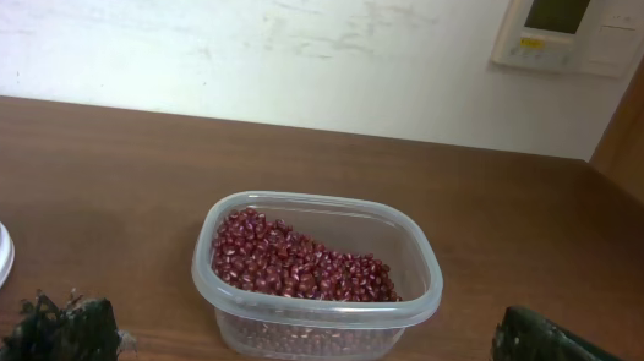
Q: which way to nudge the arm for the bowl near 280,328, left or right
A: Left!
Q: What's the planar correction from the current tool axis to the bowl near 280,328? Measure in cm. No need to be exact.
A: Shift 2 centimeters to the left and 12 centimeters down.
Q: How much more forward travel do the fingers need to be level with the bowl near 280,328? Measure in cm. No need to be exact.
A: 11 centimeters in the pointing direction.
